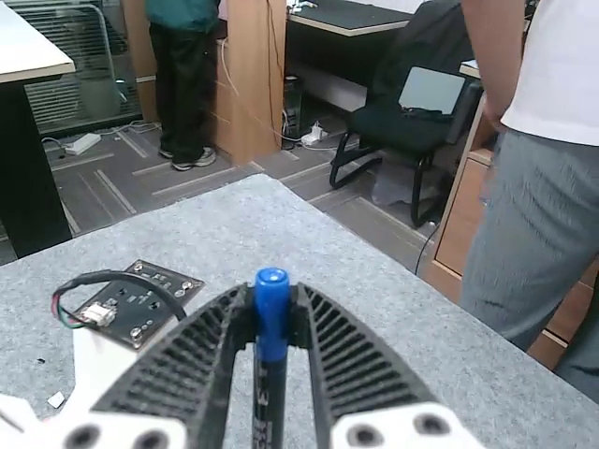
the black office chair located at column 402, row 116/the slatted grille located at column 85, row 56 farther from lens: the slatted grille
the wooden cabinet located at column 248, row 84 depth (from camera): 1.82 meters
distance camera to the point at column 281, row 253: 0.59 meters
